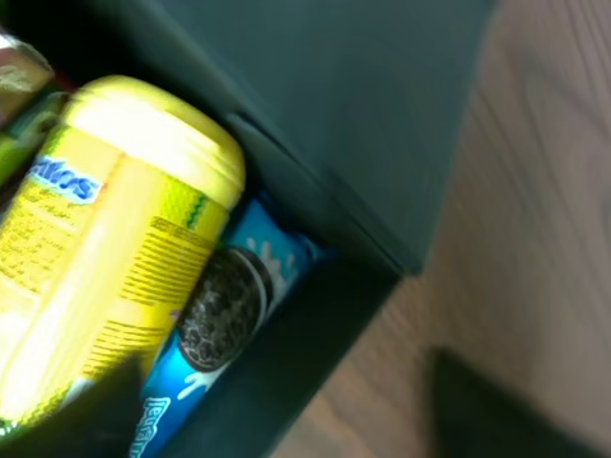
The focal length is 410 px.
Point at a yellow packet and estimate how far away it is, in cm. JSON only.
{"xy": [96, 255], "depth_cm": 10.3}
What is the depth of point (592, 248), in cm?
29.9
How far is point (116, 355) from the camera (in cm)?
11.1
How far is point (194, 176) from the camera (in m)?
0.11
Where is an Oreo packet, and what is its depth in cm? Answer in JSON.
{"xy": [223, 305], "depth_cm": 15.1}
